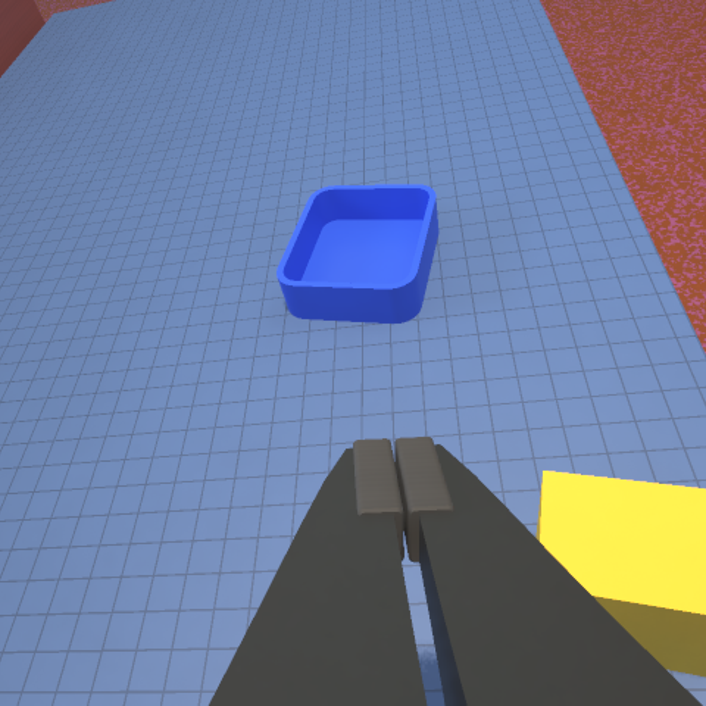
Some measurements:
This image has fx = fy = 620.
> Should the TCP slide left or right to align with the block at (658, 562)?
My answer: right.
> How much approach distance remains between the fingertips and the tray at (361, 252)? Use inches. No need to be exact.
I'd say 12in.
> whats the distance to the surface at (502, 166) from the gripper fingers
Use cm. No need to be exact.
I estimate 39cm.
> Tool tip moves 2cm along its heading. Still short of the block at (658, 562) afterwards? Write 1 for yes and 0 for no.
1
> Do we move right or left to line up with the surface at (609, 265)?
Right for the surface at (609, 265).
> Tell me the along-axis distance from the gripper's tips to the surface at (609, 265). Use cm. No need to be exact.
Still 26cm.
